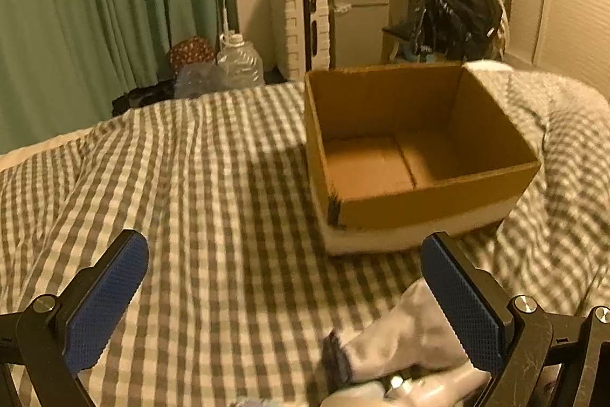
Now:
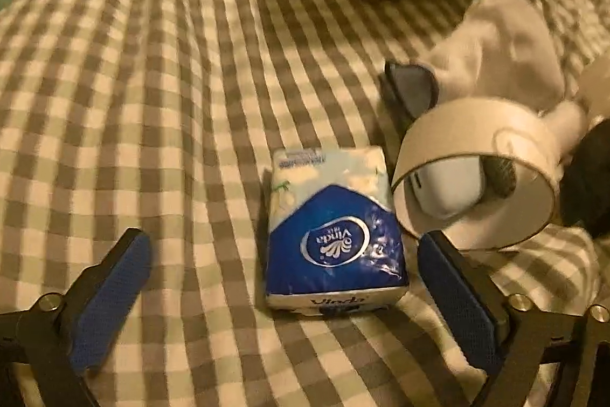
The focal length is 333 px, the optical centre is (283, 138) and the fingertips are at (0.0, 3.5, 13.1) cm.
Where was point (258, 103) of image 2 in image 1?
[232, 358]
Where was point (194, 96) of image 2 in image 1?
[188, 352]
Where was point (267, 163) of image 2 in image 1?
[233, 399]
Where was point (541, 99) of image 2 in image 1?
[445, 364]
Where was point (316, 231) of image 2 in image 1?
out of view
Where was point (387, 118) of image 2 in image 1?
[322, 375]
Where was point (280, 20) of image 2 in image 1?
[259, 281]
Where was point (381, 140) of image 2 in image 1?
[314, 389]
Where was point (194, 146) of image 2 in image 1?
[184, 385]
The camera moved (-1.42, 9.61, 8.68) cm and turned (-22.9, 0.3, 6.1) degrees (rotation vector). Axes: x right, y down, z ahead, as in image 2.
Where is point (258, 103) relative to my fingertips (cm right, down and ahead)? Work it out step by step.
Match in image 1: (232, 358)
Lens distortion: too large to triangulate
Estimated depth ≈ 18.4 cm
Right of the camera = (x - centre x) · depth / focal length = (258 - 283) · 18.4 / 333 = -1.4 cm
Down from the camera = (y - centre y) · depth / focal length = (103 - 138) · 18.4 / 333 = -1.9 cm
Offset = (right, down, depth) - fingertips = (-1.4, -1.9, 18.4) - (0.0, 3.5, 13.1) = (-1.4, -5.4, 5.3) cm
Between the fingers? no
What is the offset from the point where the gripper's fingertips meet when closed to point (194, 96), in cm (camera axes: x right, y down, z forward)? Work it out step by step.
Match in image 1: (188, 352)
Lens distortion: too large to triangulate
Estimated depth ≈ 16.7 cm
Right of the camera ≈ -4.6 cm
Down from the camera ≈ -2.2 cm
Offset = (right, down, depth) - fingertips = (-4.6, -2.2, 16.7) - (0.0, 3.5, 13.1) = (-4.6, -5.7, 3.6) cm
Between the fingers? no
